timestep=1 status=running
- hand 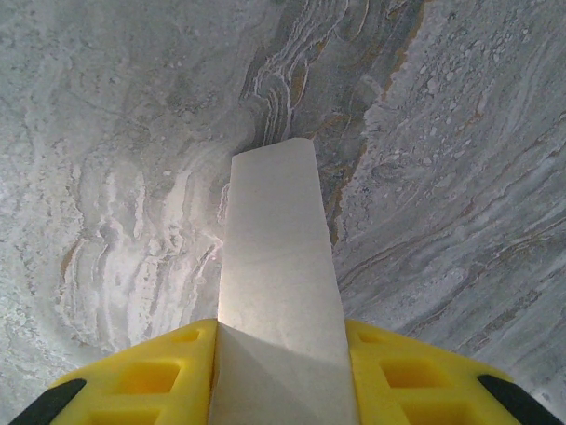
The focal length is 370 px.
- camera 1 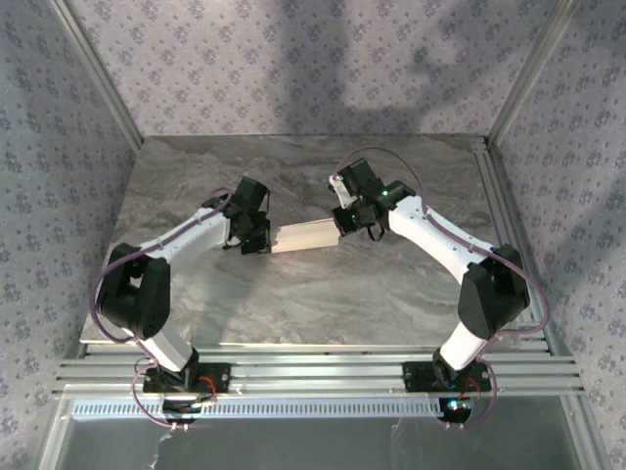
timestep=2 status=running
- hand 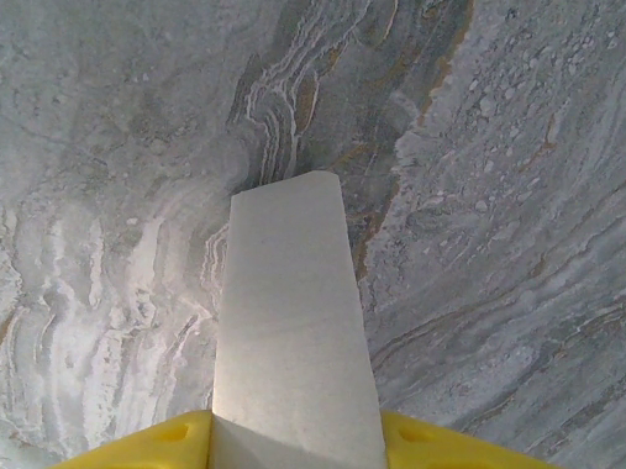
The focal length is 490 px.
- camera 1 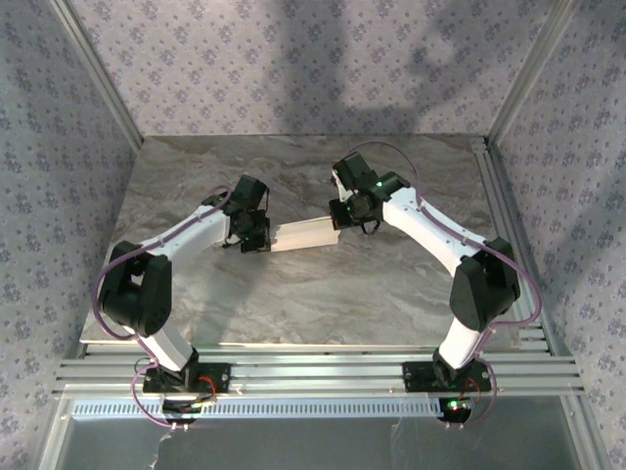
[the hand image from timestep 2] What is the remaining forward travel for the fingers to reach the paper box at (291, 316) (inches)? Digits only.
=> 0.5
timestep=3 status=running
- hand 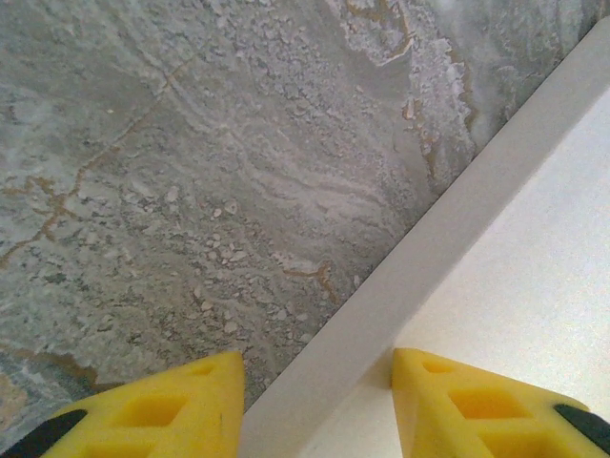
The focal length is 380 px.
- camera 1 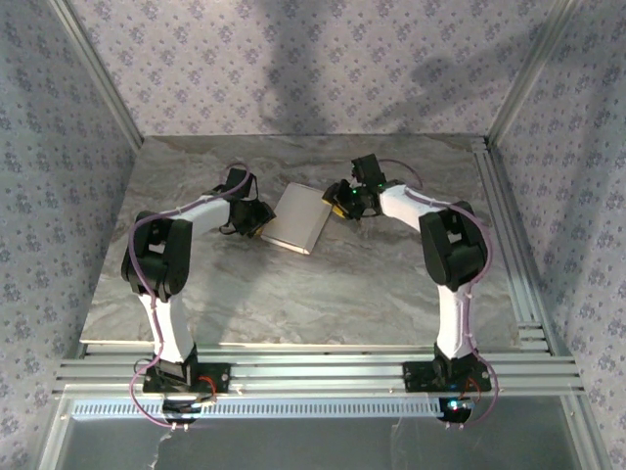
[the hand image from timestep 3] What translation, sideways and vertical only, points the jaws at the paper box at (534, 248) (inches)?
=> right: 2.5, up: 0.8
